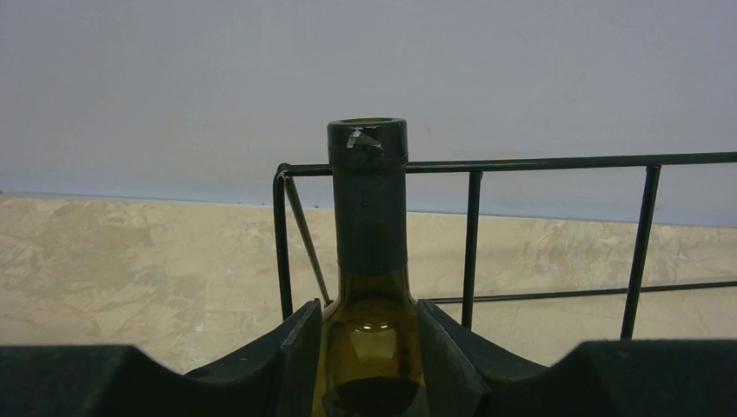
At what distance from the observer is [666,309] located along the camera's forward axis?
34.5cm

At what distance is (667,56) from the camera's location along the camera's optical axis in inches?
9.27

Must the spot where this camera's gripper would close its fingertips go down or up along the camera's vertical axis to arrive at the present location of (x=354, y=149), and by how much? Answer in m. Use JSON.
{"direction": "up", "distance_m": 0.058}

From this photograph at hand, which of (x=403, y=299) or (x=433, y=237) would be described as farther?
(x=433, y=237)

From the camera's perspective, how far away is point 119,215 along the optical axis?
37.8cm

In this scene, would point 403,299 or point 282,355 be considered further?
point 403,299

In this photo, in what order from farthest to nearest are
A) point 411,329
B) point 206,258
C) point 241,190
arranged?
point 241,190 > point 206,258 > point 411,329

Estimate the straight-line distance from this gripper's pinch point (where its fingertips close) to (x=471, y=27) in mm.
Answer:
178

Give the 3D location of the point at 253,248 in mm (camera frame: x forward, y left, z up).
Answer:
(365, 118, -34)

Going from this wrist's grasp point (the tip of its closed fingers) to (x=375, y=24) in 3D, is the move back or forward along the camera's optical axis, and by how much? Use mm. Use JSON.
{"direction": "forward", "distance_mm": 82}

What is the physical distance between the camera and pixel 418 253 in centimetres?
36.7

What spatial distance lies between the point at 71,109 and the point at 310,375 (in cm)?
31.8

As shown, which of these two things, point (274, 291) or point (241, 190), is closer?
point (274, 291)

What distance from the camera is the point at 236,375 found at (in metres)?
0.064

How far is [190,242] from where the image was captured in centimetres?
36.6

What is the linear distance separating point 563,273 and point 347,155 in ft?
1.012

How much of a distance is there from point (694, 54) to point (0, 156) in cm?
57.4

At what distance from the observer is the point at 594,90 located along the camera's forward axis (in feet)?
0.856

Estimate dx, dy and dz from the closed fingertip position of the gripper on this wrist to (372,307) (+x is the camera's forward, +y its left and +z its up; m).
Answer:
(0.004, -0.001, -0.002)

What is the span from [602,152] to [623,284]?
0.134 m

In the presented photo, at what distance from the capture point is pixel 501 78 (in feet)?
0.844

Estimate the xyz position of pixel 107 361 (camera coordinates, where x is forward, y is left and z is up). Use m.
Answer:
(0.033, 0.024, -0.013)

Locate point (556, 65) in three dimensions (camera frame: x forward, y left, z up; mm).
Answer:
(246, -119, 97)

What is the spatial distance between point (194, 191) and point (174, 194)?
0.022 meters

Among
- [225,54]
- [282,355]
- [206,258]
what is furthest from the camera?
[206,258]

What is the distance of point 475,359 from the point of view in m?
0.080

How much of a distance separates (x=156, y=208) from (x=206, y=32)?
8.59 inches
